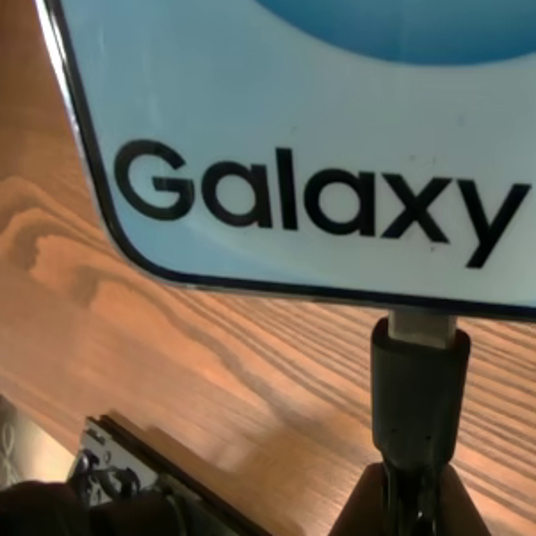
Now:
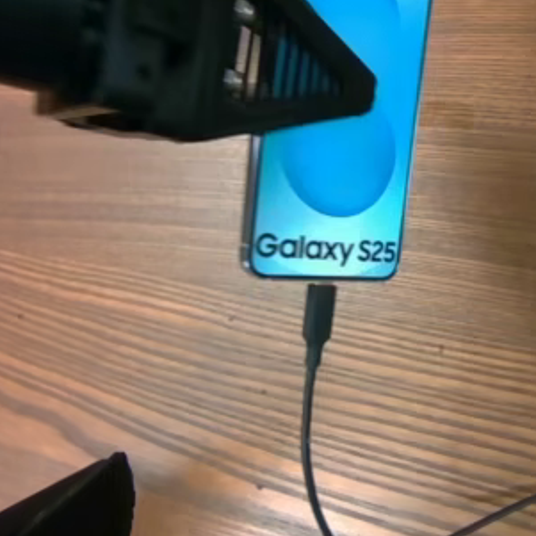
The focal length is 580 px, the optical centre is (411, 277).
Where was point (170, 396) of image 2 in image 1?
[324, 345]
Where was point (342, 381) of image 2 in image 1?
[496, 362]
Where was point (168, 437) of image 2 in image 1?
[317, 382]
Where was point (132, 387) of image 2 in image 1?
[290, 330]
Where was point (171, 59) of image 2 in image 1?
moved
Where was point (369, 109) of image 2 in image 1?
moved
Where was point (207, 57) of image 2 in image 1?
moved
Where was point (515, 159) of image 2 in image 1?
out of view
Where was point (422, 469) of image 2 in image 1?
out of view
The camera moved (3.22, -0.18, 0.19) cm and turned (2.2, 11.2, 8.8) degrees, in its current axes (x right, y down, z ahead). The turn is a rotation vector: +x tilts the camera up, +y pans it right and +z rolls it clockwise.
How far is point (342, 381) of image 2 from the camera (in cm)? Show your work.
Same point in image 1: (496, 362)
Lens distortion: small
With the camera's turn undone = (496, 362) rotated by (-2.2, -11.2, -8.8) degrees = (396, 378)
Shift in x = 396 - 342 = 54 px
Pixels from centre = 396 - 411 = -15 px
Depth = (focal length * move right - pixels from centre * move ahead) / shift = (580 * 3.22 - (-15) * 0.19) / 54 = (1867.6 - (-2.85)) / 54 = 1870.45 / 54 = 34.6 cm
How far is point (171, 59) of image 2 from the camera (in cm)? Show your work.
Same point in image 1: it moved, so can't triangulate
Estimated depth ≈ 14.7 cm
